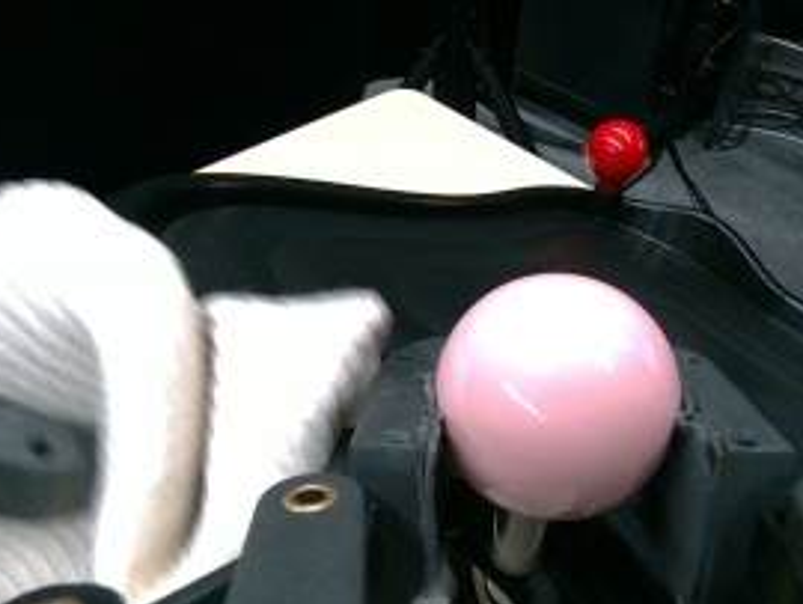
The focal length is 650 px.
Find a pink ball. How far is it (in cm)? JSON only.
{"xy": [557, 397], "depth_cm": 7.5}
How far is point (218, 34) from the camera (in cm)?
121.2
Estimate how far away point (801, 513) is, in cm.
6.6
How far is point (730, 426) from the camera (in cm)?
7.7
